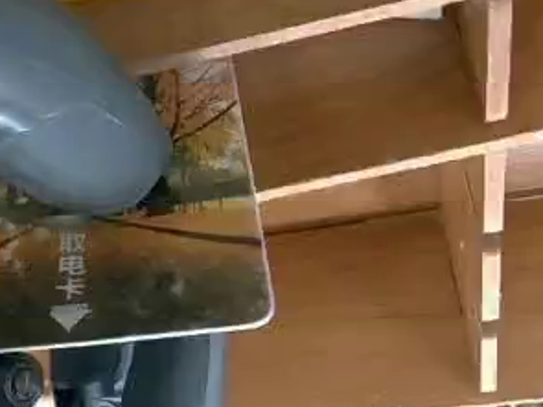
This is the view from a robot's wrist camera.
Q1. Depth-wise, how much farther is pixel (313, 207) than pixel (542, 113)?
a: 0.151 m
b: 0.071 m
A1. b

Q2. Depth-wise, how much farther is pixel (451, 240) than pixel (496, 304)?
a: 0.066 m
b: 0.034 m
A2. b

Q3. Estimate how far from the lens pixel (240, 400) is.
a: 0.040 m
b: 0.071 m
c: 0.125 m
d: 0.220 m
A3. d

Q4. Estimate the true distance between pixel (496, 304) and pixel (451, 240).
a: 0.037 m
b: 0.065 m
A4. a

